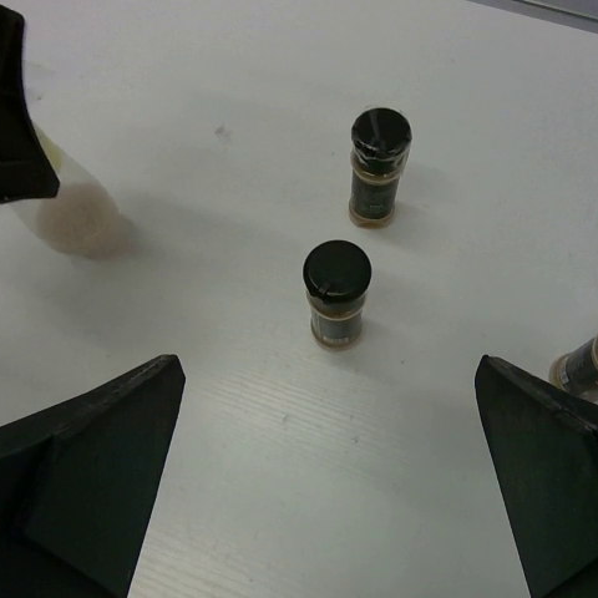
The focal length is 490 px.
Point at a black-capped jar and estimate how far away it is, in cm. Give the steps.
Position in the image: (336, 270)
Endpoints: (308, 294), (365, 294)
Apparent span = 365 - 308 = 57 px
Real span ≈ 3.4 cm
Distance = focal length × real span / apparent span = 490 × 3.4 / 57 = 29.2 cm
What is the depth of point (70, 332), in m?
0.386
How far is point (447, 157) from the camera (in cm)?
44.5
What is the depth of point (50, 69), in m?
0.494
